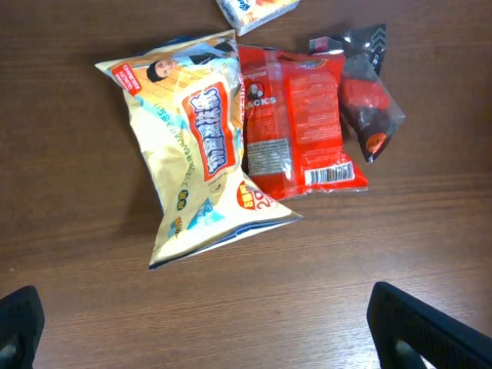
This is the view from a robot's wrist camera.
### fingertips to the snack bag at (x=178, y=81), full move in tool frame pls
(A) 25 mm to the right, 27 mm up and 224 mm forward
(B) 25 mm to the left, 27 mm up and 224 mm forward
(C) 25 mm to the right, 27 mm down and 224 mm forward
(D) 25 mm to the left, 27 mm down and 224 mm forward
B

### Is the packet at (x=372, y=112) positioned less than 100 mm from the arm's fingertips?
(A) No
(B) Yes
A

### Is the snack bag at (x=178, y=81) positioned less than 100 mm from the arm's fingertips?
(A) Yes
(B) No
B

